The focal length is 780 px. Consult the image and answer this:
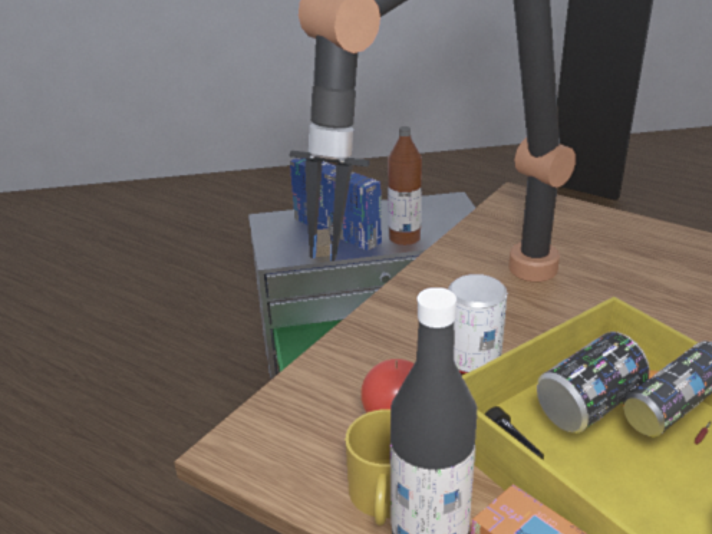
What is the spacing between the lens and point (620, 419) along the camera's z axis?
35.74 inches

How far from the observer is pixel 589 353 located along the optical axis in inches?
32.82

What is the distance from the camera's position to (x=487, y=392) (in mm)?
914

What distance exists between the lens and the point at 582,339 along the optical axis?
0.994 m

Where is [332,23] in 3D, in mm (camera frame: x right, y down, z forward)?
(-22, -242, 793)

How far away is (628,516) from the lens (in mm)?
783

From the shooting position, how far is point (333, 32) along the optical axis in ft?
2.613

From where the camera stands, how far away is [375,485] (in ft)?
2.553

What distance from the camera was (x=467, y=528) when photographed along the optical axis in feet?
2.374

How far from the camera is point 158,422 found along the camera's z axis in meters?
2.182

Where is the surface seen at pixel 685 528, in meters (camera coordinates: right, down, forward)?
(0.339, 0.269, 0.765)

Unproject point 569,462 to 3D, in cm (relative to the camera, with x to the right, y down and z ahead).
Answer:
(24.0, 22.1, 85.2)
